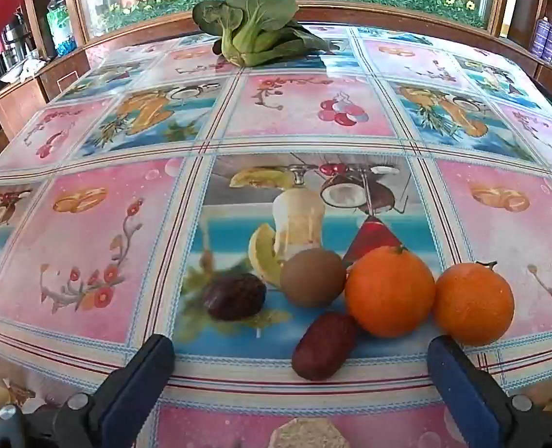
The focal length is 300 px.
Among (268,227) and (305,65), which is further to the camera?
(305,65)

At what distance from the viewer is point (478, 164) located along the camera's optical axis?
18.0 centimetres

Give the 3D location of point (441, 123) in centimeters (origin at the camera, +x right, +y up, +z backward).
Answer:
(13.9, 9.0, -21.8)

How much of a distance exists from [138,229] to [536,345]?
216 millimetres

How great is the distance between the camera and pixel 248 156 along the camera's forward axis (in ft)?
0.618

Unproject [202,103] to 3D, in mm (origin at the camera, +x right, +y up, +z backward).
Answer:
(-67, 109, -249)

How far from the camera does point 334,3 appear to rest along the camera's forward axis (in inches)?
34.93

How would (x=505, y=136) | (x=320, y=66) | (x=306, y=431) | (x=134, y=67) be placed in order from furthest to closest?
(x=134, y=67)
(x=320, y=66)
(x=505, y=136)
(x=306, y=431)

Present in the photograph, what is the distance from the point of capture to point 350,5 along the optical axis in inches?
34.66

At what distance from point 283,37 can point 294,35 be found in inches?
0.50

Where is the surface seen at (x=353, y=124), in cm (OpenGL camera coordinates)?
(5.6, 7.5, -21.0)

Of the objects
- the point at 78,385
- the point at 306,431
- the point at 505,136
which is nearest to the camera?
the point at 306,431

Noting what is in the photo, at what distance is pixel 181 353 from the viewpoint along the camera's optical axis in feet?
0.355

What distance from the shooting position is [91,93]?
32.1 cm

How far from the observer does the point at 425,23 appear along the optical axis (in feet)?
2.906

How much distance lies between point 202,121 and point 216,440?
0.707ft

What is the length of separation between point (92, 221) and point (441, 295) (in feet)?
0.628

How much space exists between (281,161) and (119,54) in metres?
0.483

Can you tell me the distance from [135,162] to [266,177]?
100mm

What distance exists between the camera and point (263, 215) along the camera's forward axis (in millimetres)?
154

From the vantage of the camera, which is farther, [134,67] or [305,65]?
[134,67]

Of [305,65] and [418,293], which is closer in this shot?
[418,293]

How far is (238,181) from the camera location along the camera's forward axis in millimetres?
173
